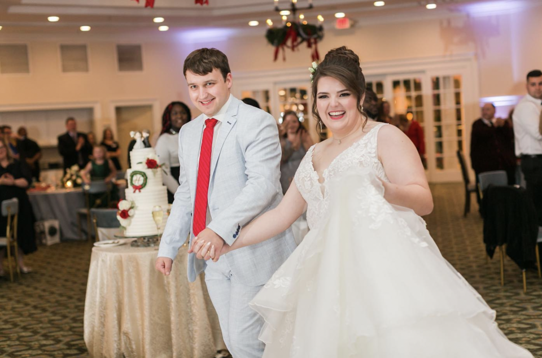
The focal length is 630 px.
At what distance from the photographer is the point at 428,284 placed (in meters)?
1.81

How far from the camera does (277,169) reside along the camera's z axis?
104 inches

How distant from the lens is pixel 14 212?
22.1ft

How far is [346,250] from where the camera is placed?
1919 millimetres

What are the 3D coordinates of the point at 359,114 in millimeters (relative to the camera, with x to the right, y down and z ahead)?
(322, -233, 2295)

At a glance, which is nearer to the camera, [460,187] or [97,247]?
[97,247]

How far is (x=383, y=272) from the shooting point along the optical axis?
71.9 inches

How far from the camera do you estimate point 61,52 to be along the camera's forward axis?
12.8 m

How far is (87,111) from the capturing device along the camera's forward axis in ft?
43.8

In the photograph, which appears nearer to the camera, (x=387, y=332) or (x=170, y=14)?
(x=387, y=332)

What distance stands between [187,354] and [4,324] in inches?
85.1

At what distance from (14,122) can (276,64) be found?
5572mm

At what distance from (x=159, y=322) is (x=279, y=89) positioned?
34.2 ft

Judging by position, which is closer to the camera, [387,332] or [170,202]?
[387,332]

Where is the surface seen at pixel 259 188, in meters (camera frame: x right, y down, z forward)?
(-0.05, 0.04, 2.51)

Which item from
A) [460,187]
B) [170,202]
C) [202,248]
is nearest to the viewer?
[202,248]

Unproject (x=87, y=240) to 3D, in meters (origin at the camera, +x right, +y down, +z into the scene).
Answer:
(-2.75, 0.93, 9.45)

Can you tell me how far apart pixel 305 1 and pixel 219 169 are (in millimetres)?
8315

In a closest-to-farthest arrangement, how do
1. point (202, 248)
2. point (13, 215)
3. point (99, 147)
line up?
1. point (202, 248)
2. point (13, 215)
3. point (99, 147)

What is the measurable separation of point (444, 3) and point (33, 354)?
9.79 m

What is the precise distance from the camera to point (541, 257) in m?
5.67

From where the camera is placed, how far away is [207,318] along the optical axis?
389 cm

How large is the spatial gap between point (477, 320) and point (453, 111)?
12082mm
